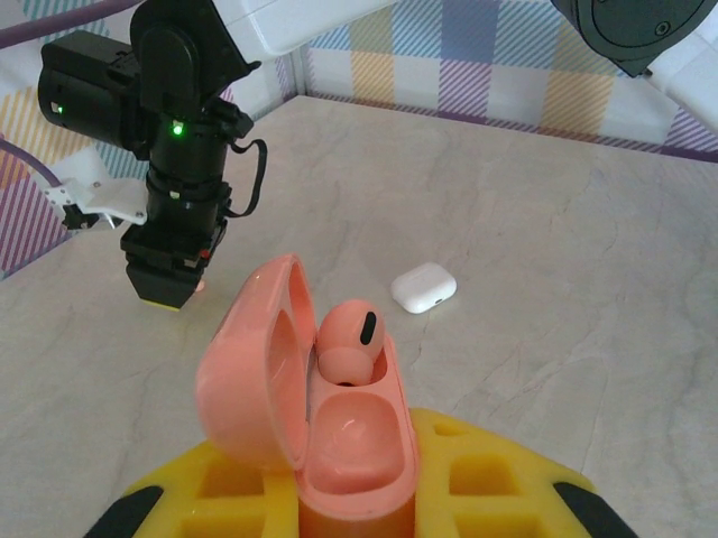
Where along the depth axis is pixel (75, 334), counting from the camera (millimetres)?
433
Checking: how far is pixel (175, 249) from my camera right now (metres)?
0.356
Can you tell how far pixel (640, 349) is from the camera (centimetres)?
36.7
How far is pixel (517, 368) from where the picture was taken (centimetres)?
36.4
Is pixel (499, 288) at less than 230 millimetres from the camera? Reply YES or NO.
NO
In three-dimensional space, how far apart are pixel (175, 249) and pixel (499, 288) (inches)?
11.8
